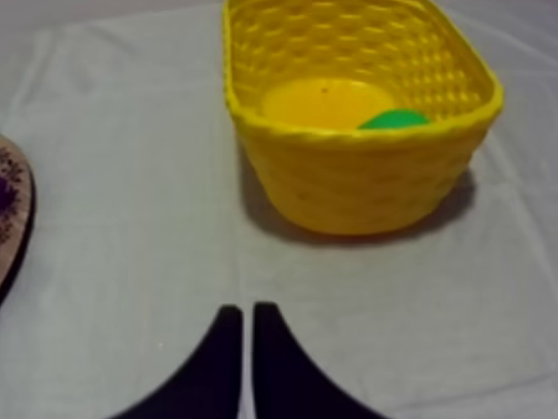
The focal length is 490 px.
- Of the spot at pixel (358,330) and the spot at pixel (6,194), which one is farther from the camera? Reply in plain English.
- My answer is the spot at pixel (6,194).
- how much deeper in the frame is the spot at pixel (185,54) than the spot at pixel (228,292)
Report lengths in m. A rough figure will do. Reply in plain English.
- 0.21 meters farther.
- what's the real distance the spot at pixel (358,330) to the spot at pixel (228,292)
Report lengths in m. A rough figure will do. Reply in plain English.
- Approximately 0.09 meters.
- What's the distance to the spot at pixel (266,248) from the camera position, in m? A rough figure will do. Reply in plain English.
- 0.34 meters.
